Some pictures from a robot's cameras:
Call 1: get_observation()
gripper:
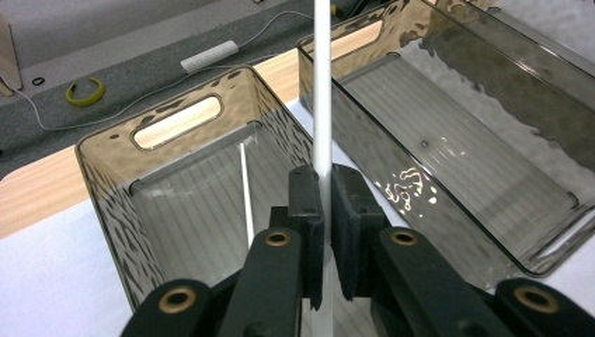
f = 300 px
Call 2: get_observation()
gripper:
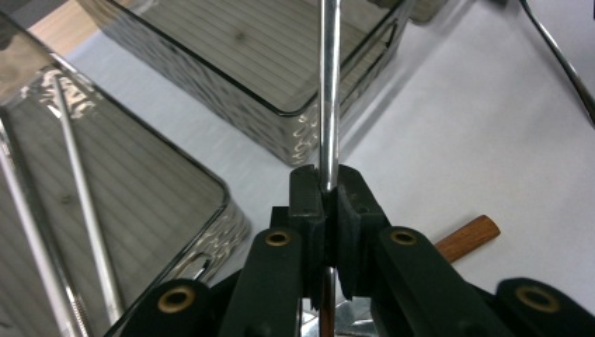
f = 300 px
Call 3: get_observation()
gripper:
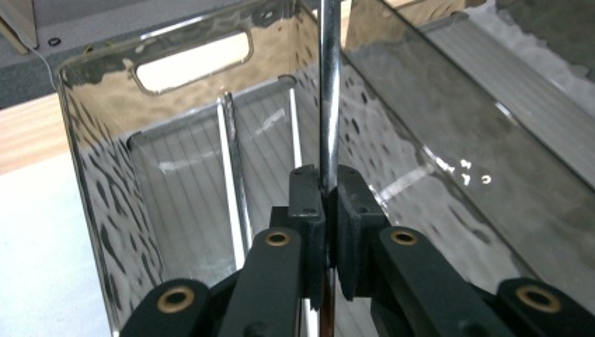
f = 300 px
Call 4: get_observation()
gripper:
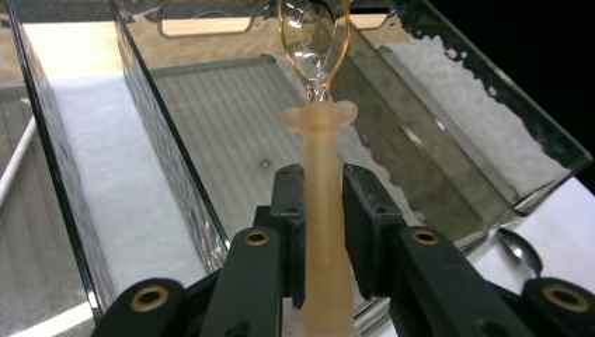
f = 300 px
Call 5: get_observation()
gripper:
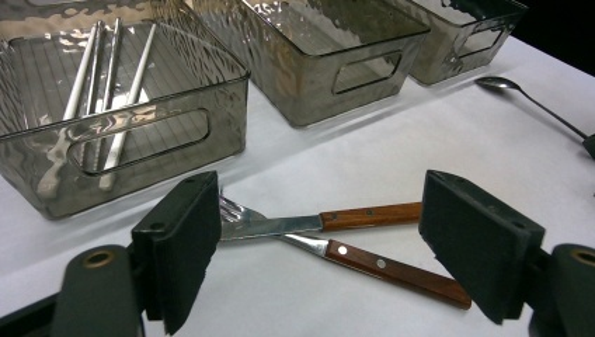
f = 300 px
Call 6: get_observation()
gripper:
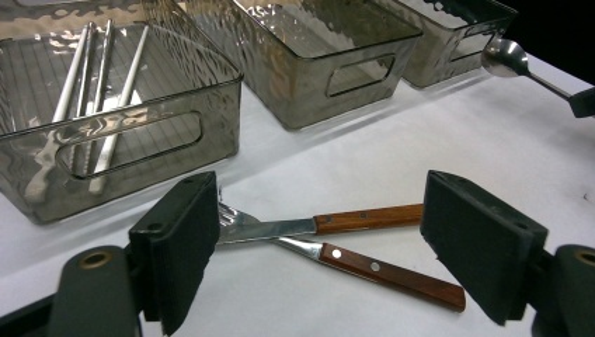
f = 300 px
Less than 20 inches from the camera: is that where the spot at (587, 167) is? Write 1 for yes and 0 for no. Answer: 1
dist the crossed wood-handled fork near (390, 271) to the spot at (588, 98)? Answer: 11.5 inches or so.
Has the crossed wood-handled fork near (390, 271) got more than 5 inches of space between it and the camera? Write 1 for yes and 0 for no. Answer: 1
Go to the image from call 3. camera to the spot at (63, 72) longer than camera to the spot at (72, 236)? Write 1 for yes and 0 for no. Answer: 0
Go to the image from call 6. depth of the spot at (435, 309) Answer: Close to 7.7 inches.
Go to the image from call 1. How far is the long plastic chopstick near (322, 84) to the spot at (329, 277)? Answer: roughly 2.2 inches
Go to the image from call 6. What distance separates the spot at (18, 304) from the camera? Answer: It's about 6.5 inches away.
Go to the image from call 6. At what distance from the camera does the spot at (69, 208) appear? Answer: The spot at (69, 208) sits about 7.7 inches away.
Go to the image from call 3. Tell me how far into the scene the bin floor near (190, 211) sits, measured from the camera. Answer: Estimated at 8.2 inches.
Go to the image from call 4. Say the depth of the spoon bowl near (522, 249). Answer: 11.1 inches.
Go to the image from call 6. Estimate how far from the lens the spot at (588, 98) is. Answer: Somewhere near 12.0 inches.
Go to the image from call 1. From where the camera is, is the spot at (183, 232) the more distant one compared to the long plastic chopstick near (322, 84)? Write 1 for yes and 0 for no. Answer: 1
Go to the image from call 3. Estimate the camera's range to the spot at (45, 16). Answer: It's 53.3 inches away.
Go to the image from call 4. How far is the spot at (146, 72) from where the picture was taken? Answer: Roughly 6.8 inches.
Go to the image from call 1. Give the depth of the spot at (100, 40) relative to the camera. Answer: The camera is 57.1 inches from the spot at (100, 40).
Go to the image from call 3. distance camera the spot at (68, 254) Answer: 7.7 inches, roughly.
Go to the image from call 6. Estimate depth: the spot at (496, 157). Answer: The depth is 12.1 inches.
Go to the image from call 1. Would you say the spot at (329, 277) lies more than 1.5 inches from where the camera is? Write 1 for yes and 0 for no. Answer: 1
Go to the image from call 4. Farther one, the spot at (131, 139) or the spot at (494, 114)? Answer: Farther: the spot at (494, 114)
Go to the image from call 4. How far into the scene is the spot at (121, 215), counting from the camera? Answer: Its depth is about 7.8 inches.
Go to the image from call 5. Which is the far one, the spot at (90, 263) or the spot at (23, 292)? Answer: That's the spot at (23, 292).
